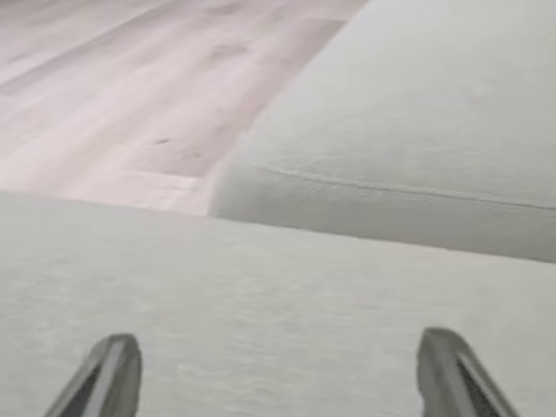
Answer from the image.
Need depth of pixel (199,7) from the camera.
249.7 cm

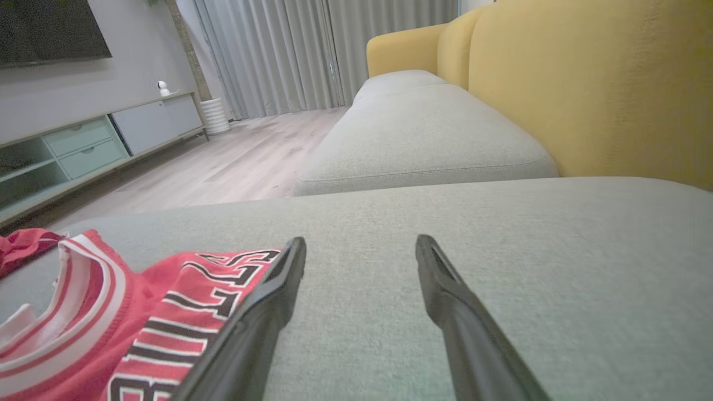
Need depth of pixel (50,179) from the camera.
160.4 cm

